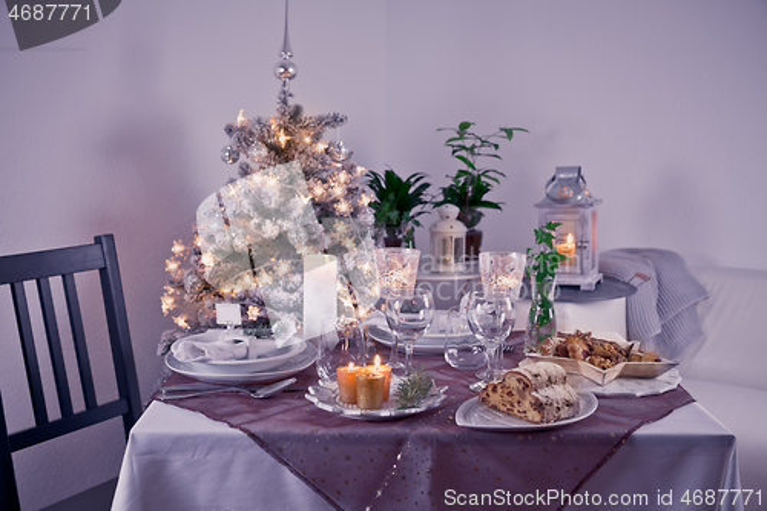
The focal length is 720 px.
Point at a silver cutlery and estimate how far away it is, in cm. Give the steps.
Pixel: (240, 390)
Endpoints: (158, 396), (295, 381)
Apparent span = √((295 - 158)² + (396 - 381)²) = 138 px
Physical span ≈ 22.5 cm
Depth = focal length × physical span / apparent span = 720 × 22.5 / 138 = 117.4 cm
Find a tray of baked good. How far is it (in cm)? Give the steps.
Pixel: (602, 356)
Endpoints: (528, 353), (675, 365)
Apparent span = √((675 - 528)² + (365 - 353)²) = 147 px
Physical span ≈ 25.5 cm
Depth = focal length × physical span / apparent span = 720 × 25.5 / 147 = 124.9 cm
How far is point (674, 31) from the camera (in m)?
2.266
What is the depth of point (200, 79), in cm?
203.2
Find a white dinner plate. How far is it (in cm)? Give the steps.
Pixel: (246, 376)
Endpoints: (172, 370), (313, 362)
Apparent span = √((313 - 172)² + (370 - 362)²) = 141 px
Physical span ≈ 24.9 cm
Depth = focal length × physical span / apparent span = 720 × 24.9 / 141 = 127.1 cm
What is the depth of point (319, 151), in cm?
170.3
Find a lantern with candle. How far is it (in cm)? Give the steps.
Pixel: (572, 227)
Endpoints: (562, 168), (583, 289)
Apparent span = √((583 - 562)² + (289 - 168)²) = 123 px
Physical span ≈ 33.2 cm
Depth = focal length × physical span / apparent span = 720 × 33.2 / 123 = 194.3 cm
